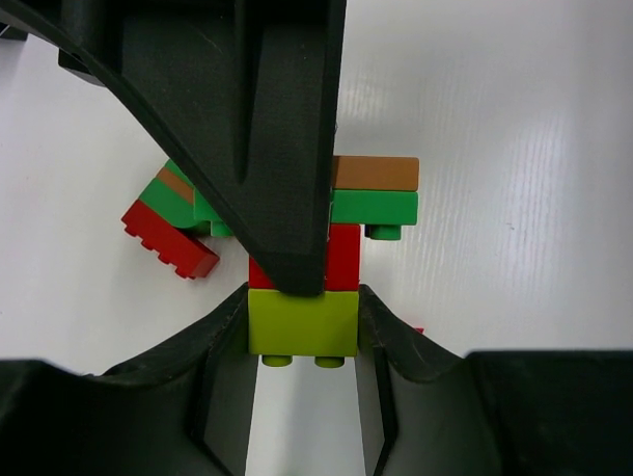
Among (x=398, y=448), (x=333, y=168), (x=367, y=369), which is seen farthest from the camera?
(x=333, y=168)

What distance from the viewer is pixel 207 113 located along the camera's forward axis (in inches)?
4.13

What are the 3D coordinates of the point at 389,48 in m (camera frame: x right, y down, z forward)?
(0.057, -0.147, 0.314)

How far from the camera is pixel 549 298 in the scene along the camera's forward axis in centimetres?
27.5

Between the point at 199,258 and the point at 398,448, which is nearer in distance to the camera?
the point at 398,448

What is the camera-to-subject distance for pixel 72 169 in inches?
12.74

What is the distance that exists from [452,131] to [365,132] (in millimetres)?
64

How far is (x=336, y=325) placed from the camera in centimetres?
12.0

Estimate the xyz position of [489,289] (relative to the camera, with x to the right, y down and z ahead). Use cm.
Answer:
(12.0, 3.6, 28.0)

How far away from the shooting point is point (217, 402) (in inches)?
3.32

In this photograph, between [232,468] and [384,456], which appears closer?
[384,456]

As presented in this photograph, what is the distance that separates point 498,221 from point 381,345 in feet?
0.76

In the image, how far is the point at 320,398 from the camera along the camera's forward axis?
27.9 cm

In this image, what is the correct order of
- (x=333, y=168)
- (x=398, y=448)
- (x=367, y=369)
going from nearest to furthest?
(x=398, y=448), (x=367, y=369), (x=333, y=168)

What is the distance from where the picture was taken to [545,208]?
0.932ft

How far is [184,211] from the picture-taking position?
277mm

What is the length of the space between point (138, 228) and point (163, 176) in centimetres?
3.9

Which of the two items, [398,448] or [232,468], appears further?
[232,468]

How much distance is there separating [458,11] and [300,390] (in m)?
0.31

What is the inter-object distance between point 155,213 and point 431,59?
0.23m

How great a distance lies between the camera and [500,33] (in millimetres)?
307

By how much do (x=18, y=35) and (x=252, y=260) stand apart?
36.2 cm

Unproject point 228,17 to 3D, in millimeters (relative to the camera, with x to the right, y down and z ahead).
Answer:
(-22, -55, 102)
